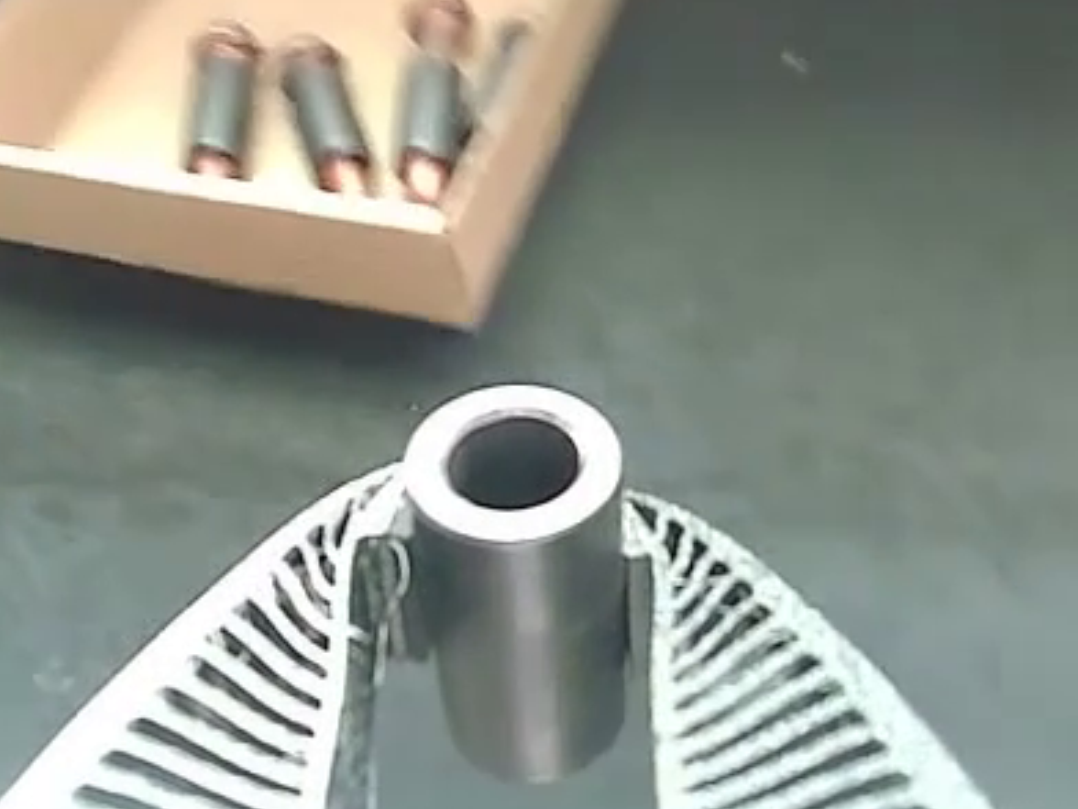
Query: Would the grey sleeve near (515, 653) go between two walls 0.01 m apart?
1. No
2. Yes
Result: 1
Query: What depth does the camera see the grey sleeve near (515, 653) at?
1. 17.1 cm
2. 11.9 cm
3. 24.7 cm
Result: 2
